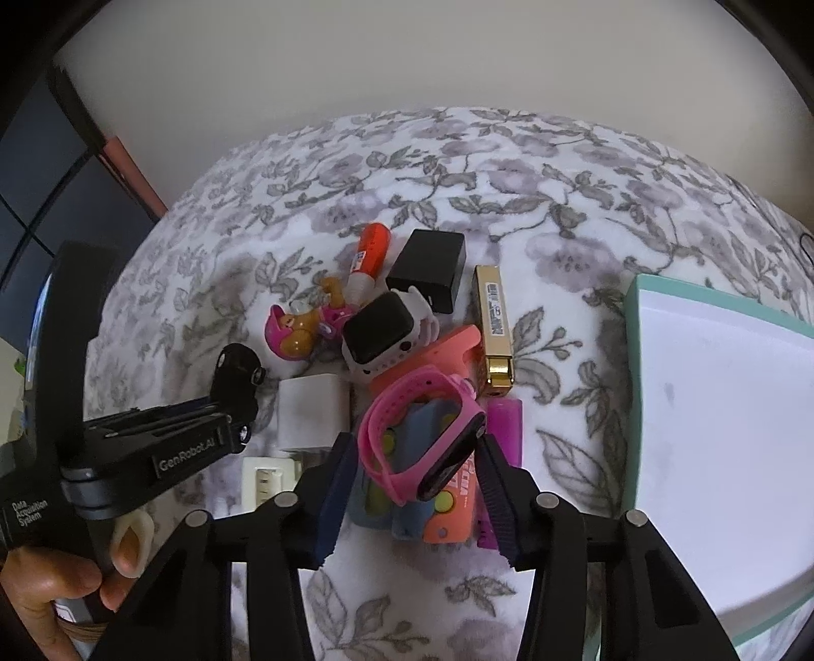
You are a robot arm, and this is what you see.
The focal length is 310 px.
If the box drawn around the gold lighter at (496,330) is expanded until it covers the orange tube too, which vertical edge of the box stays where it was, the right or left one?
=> right
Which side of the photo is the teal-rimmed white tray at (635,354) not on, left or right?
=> left
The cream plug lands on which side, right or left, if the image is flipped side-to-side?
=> right
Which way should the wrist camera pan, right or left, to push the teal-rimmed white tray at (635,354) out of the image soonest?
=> left
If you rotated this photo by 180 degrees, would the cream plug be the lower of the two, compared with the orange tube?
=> no
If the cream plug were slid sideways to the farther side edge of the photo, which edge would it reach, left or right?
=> right
